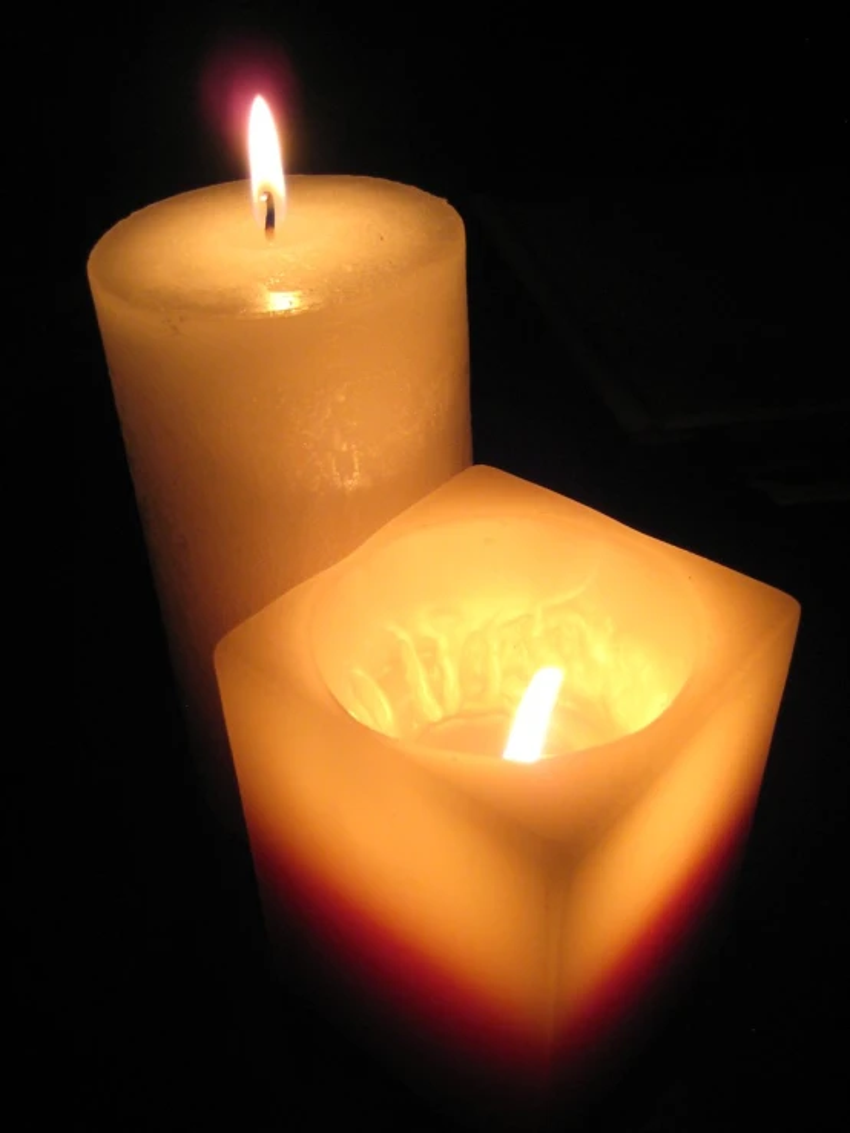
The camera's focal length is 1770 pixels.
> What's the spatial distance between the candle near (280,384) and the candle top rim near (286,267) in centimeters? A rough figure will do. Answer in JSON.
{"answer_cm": 3}
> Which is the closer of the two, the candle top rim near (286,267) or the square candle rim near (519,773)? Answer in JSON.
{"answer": "square candle rim"}
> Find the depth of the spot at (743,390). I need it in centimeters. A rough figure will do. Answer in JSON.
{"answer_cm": 42}
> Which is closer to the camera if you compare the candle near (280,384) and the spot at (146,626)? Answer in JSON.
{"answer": "candle near (280,384)"}
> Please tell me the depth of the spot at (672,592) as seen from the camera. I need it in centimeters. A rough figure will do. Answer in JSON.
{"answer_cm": 33}
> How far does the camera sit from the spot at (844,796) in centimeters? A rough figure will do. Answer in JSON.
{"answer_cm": 39}
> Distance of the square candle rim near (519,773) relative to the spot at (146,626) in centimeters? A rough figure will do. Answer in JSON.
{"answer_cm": 18}
